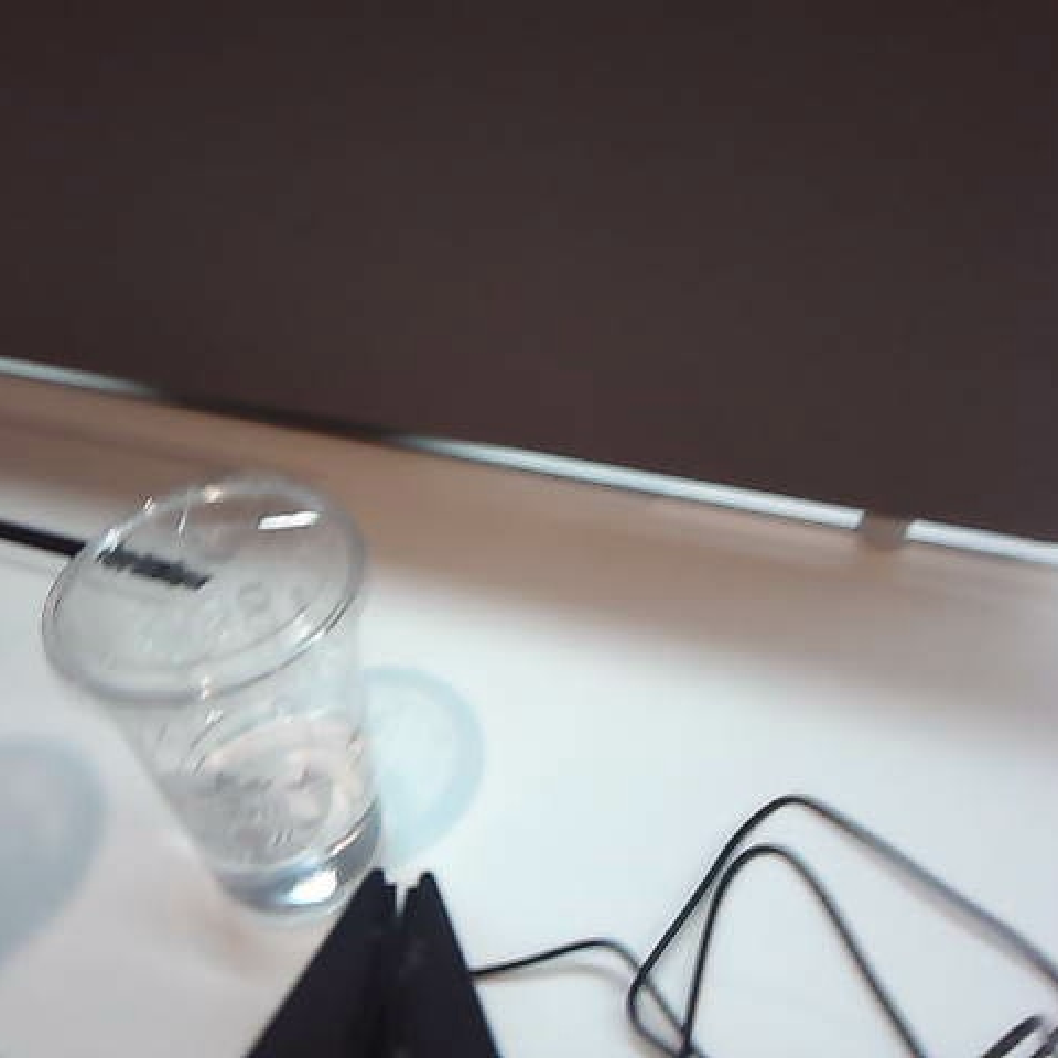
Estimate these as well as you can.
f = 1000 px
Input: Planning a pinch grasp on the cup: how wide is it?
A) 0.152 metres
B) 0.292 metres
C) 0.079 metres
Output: C) 0.079 metres
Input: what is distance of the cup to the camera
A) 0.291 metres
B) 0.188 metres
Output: A) 0.291 metres
